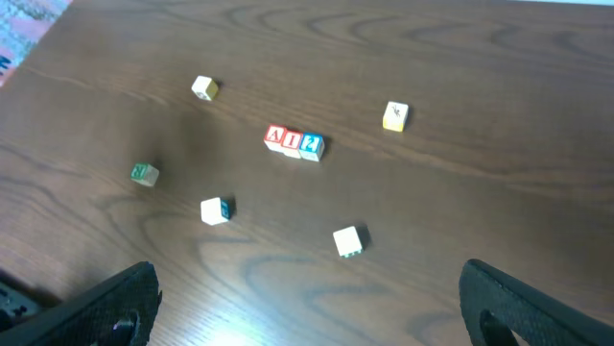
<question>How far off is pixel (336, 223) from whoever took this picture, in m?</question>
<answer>0.446 metres.</answer>
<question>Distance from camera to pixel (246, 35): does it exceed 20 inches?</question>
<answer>Yes.</answer>
